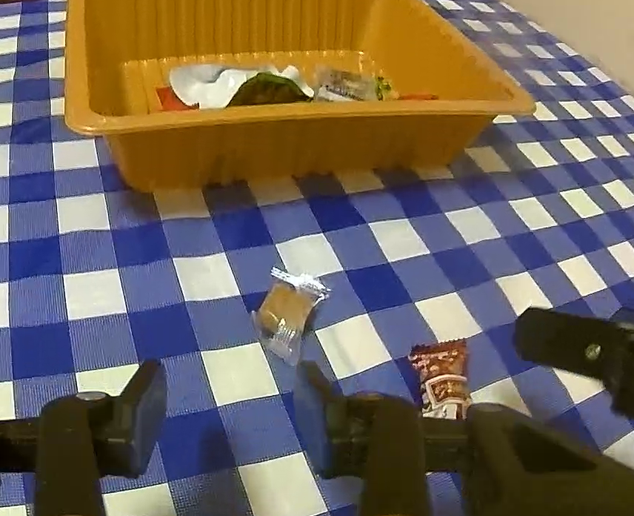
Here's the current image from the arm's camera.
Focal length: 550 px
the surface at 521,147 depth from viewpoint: 40.9 cm.
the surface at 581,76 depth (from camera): 54.5 cm.
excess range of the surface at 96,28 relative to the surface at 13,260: 11.0 cm.
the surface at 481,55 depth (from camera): 35.9 cm.
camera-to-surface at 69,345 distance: 22.3 cm.
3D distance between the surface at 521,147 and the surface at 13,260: 36.3 cm.
